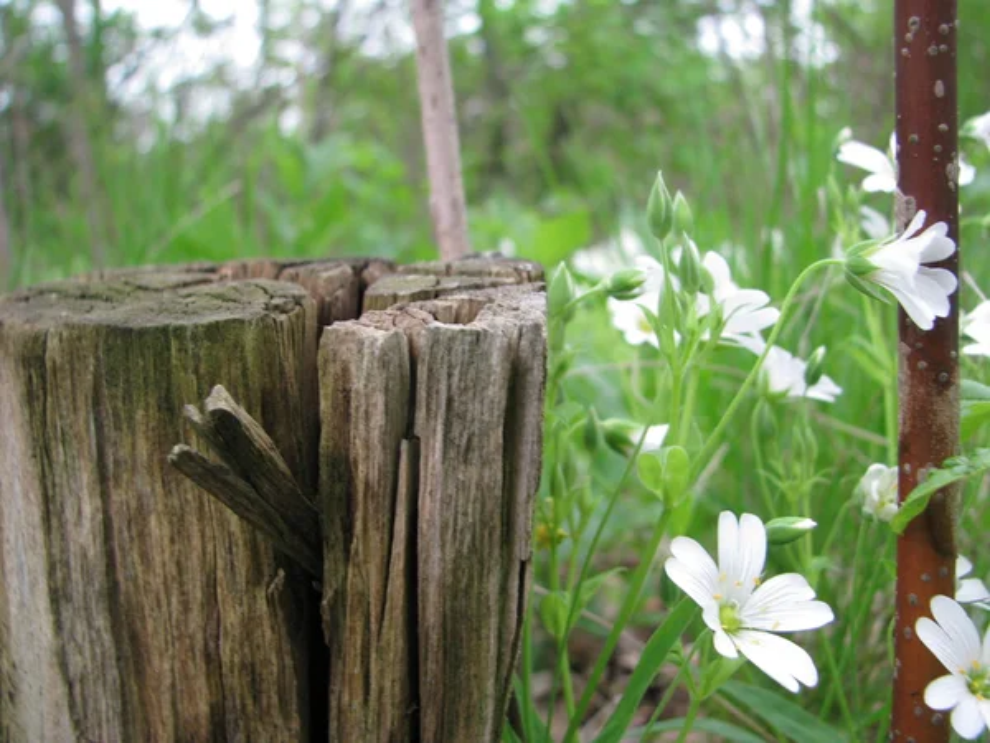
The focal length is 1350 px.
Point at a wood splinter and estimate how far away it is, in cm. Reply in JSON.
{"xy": [251, 477], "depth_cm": 18.9}
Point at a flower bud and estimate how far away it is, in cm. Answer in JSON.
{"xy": [660, 208], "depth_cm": 21.3}
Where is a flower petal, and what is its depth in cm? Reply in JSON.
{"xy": [786, 606], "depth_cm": 20.1}
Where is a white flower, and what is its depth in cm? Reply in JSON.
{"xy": [749, 600], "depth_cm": 20.2}
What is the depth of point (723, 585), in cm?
20.1
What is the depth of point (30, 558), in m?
0.211
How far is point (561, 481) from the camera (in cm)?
22.3
